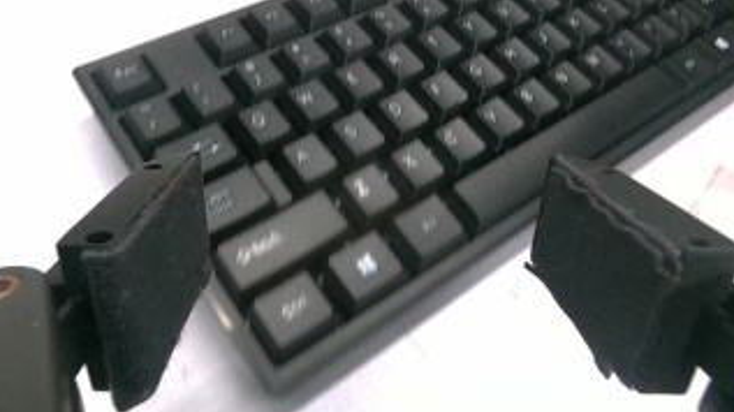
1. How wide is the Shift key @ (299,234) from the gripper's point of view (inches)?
0.7 inches
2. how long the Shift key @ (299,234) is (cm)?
3.8 centimeters
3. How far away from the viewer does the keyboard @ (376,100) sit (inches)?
6.9 inches
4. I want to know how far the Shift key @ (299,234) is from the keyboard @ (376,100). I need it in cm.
6.1 centimeters
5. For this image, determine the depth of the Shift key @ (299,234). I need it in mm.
144 millimeters
